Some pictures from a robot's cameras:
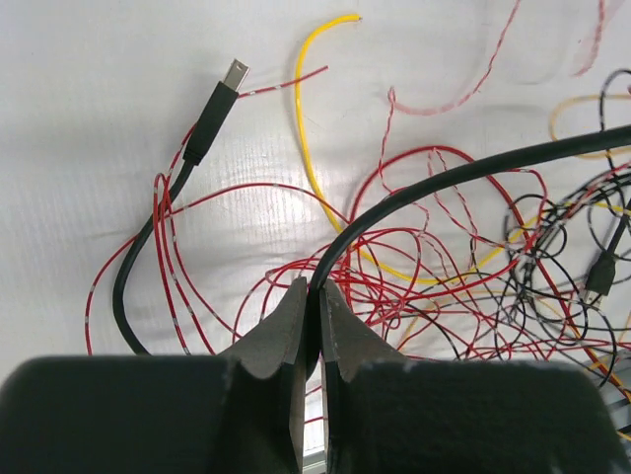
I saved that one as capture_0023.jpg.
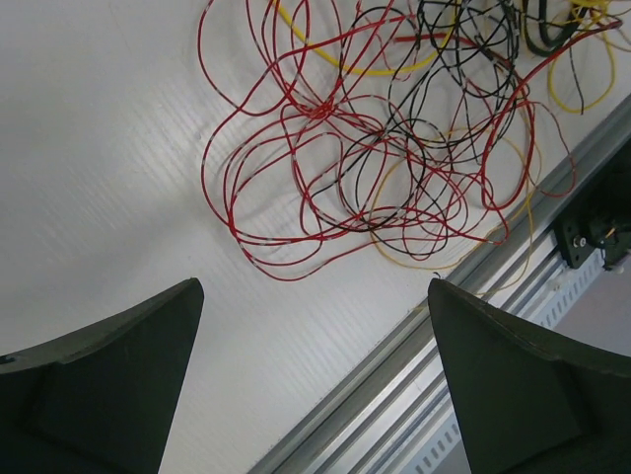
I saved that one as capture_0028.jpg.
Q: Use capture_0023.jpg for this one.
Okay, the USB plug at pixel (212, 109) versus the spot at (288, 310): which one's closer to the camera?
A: Looking at the USB plug at pixel (212, 109) and the spot at (288, 310), the camera sits closer to the spot at (288, 310).
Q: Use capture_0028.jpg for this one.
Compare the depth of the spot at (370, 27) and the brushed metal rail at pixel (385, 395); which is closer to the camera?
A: Of the two, the spot at (370, 27) and the brushed metal rail at pixel (385, 395), the one nearest the camera is the spot at (370, 27).
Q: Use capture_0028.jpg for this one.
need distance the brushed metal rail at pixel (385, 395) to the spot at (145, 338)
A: A string stretched from the brushed metal rail at pixel (385, 395) to the spot at (145, 338) would measure 27.4 cm.
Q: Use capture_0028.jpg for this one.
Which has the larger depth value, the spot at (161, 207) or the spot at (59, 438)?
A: In terms of distance to the camera, between the spot at (161, 207) and the spot at (59, 438) the larger belongs to the spot at (161, 207).
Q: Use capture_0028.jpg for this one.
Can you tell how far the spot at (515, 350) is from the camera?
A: By my estimate, the spot at (515, 350) is 8.2 cm from the camera.
